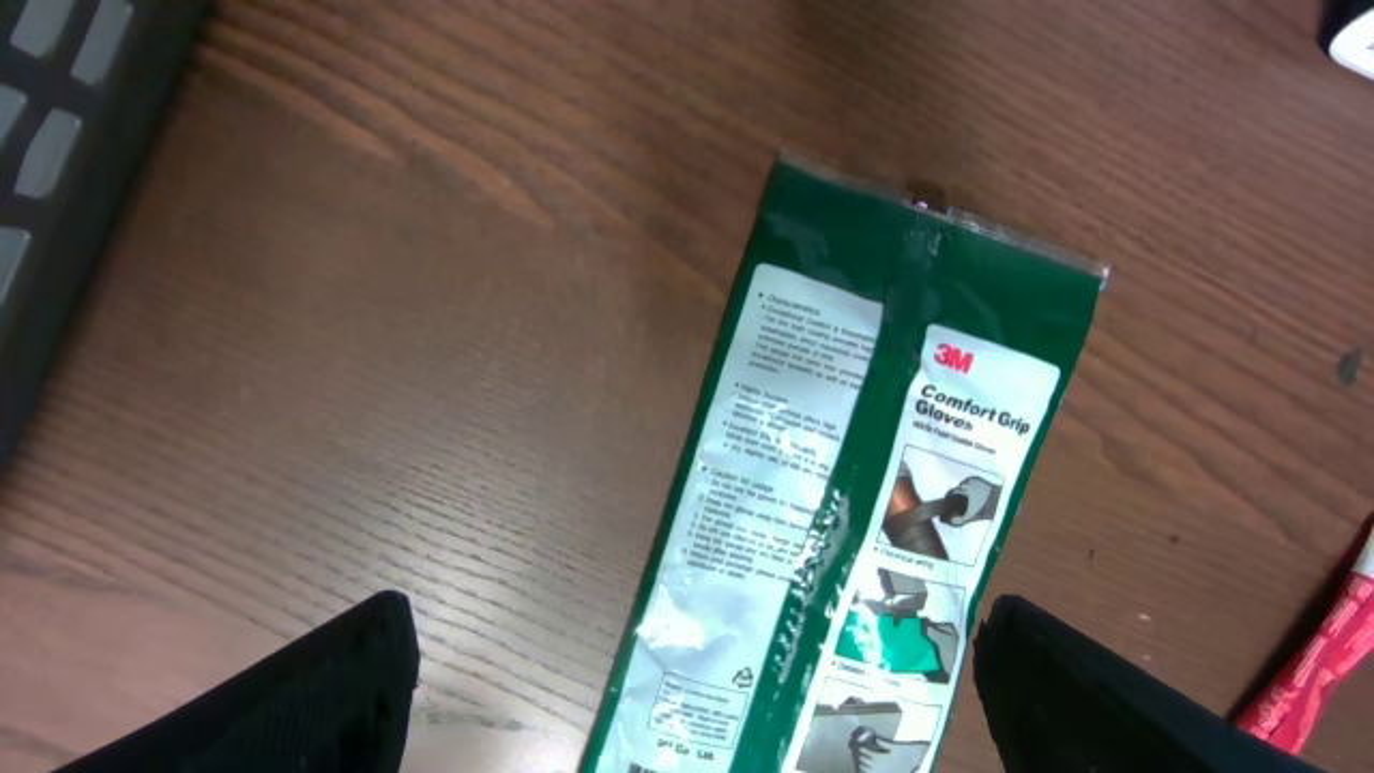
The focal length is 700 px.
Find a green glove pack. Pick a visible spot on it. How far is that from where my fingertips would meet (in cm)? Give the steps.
Where the fingertips would meet: pixel (685, 634), depth: about 9.5 cm
Green glove pack: pixel (904, 329), depth: about 26.3 cm
Forward = object depth - fingertip depth = 26.3 - 9.5 = 16.8 cm
Right of the fingertips: about 8.1 cm
Down from the fingertips: about -5.6 cm
Distance = sqrt(forward^2 + right^2 + down^2) = sqrt(16.8^2 + 8.1^2 + (-5.6)^2) = 19.5 cm
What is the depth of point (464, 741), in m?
0.27
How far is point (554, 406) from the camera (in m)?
0.27
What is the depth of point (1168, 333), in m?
0.29
